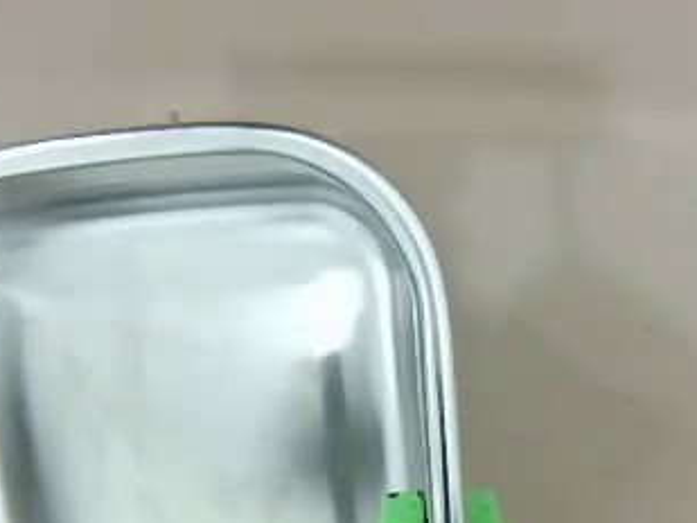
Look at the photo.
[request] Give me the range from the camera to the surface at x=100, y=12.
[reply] 18.2 centimeters
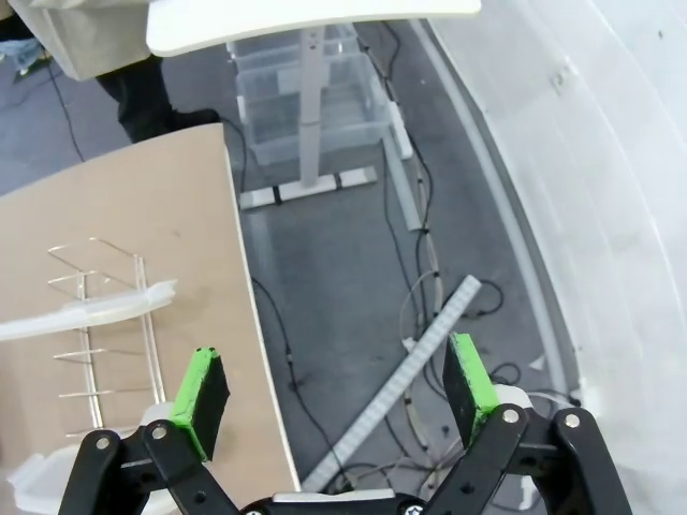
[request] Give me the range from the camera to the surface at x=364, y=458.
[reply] 121.0 centimeters
